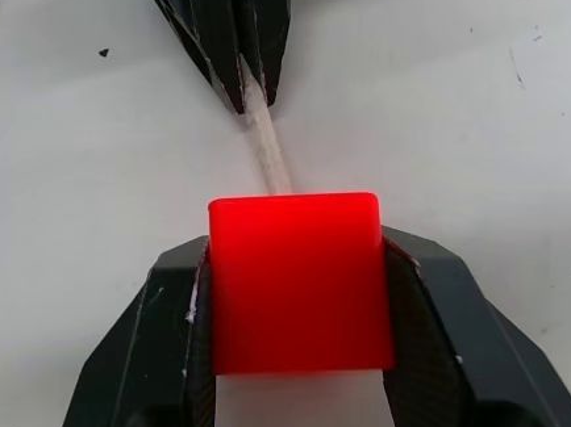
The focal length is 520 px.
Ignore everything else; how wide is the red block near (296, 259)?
27 mm

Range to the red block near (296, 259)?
82 mm

